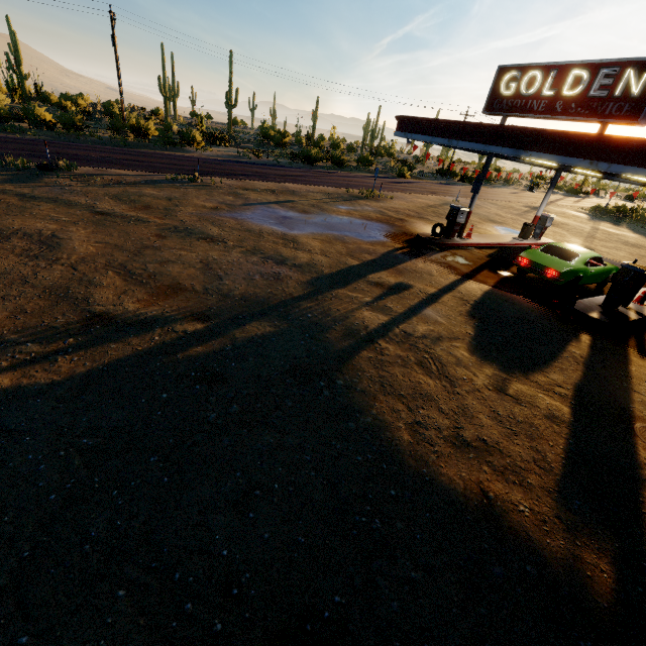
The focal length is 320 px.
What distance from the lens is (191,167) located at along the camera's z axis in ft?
69.0

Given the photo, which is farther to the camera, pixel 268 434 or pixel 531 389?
pixel 531 389

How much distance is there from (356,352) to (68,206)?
11851 millimetres

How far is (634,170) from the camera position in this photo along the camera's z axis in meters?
7.91

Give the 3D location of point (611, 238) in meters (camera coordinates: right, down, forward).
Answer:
(22.70, -6.64, 25.44)

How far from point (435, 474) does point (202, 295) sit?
6.21 metres

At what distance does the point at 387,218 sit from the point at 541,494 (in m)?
16.0

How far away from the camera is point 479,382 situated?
255 inches

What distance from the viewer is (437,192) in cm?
3041

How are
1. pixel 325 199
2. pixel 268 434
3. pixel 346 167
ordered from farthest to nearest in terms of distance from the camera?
pixel 346 167 > pixel 325 199 > pixel 268 434

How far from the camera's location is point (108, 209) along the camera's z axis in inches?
465

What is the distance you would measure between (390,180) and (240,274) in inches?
1133

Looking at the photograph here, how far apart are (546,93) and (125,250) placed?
1452 cm

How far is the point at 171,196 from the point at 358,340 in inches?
485

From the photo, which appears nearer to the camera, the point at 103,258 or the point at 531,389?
the point at 531,389

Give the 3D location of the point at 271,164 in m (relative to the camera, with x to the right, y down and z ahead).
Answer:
(-4.74, -14.49, 29.44)

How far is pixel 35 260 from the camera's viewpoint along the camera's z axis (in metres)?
7.86

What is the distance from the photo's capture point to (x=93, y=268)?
7980mm

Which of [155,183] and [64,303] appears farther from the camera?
[155,183]

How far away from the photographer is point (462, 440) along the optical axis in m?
5.11

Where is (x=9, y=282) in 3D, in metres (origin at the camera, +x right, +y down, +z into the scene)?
(-6.70, -0.87, 6.91)

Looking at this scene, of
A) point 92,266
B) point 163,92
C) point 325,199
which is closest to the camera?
point 92,266

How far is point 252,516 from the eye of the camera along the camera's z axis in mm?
3666
